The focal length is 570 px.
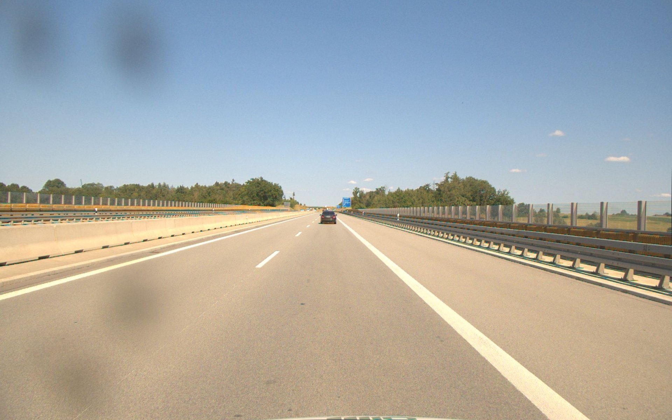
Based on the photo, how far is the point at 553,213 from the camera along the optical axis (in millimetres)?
20281

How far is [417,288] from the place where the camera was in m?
11.2

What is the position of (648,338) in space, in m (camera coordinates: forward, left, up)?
(6.96, -3.78, -1.55)

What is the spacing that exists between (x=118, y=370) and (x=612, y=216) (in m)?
14.7

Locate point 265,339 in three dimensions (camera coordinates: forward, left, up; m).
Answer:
(6.84, 0.92, -1.53)

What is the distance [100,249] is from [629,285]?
15.0m

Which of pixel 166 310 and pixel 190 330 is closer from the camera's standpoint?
pixel 190 330

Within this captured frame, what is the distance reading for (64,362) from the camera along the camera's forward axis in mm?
5730

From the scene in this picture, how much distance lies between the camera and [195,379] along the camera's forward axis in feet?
17.2

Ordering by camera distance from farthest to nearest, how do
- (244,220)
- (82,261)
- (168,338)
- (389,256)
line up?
1. (244,220)
2. (389,256)
3. (82,261)
4. (168,338)

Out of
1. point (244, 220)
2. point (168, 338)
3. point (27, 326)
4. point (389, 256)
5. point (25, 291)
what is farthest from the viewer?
point (244, 220)

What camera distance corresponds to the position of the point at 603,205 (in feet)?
53.7

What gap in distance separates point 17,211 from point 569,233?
3828 cm

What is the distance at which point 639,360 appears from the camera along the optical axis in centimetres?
591

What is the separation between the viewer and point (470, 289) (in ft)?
36.7

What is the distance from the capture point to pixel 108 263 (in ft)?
51.9

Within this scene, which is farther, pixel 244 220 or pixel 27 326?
pixel 244 220

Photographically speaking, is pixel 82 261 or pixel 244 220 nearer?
pixel 82 261

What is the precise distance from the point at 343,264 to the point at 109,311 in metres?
8.26

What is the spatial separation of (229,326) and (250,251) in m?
12.9

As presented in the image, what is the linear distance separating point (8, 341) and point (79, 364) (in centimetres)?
165

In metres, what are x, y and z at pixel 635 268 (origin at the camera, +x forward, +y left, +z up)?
(12.48, -6.49, -1.32)

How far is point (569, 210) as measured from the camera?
18.6m
